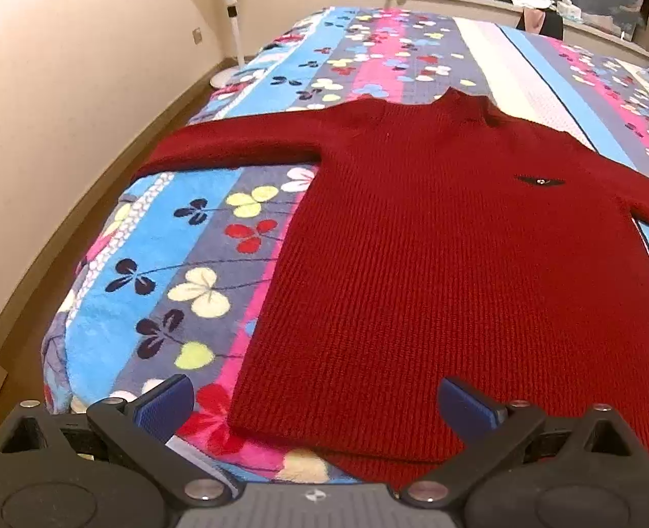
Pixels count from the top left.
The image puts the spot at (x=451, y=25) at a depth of forty-seven inches.
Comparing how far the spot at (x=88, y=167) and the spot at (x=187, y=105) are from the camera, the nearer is the spot at (x=88, y=167).
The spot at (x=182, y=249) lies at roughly seventeen inches from the camera.
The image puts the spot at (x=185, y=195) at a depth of twenty inches.
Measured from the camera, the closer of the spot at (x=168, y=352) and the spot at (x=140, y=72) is the spot at (x=168, y=352).
